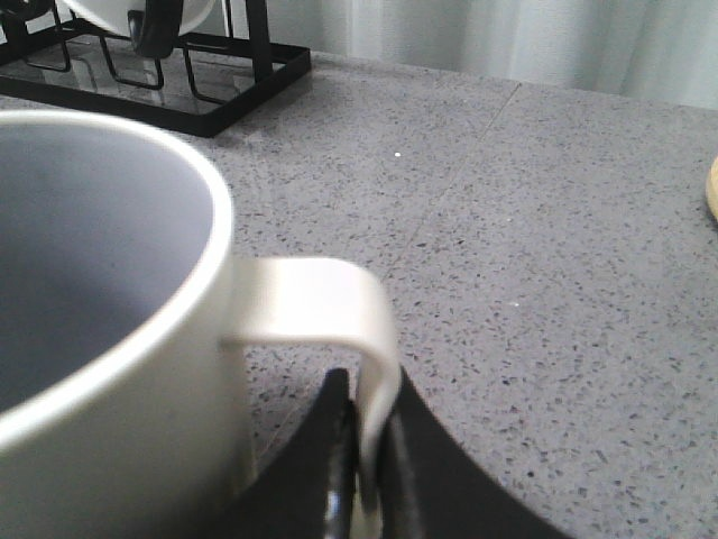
What's the camera's distance to point (609, 152) (cm)? Format: JSON
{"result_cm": 30.5}
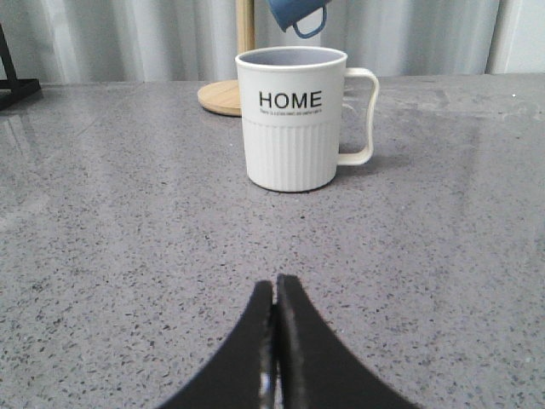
What's the camera's distance to point (117, 187) (cm)? Format: JSON
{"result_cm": 34.6}
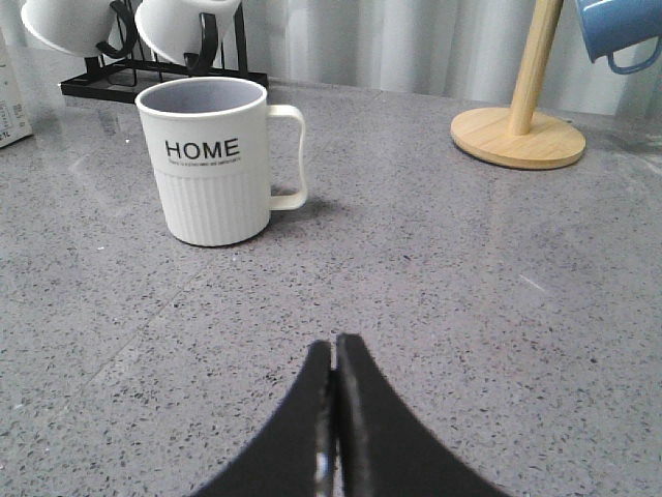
What's the camera's distance to point (278, 44) (cm)? Format: JSON
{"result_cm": 73.0}
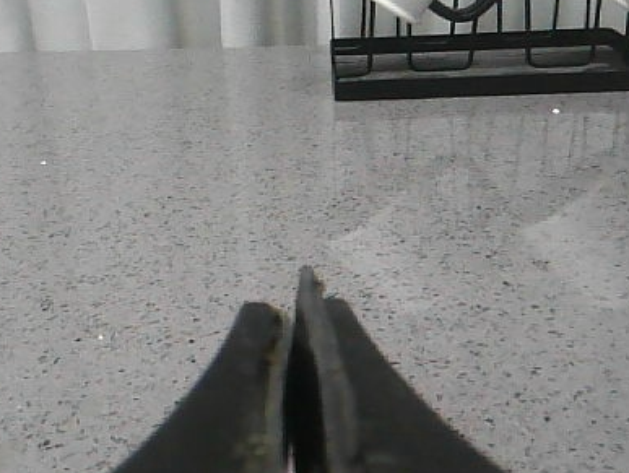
What's the camera's distance to point (288, 256) (cm)? Format: JSON
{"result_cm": 34.1}
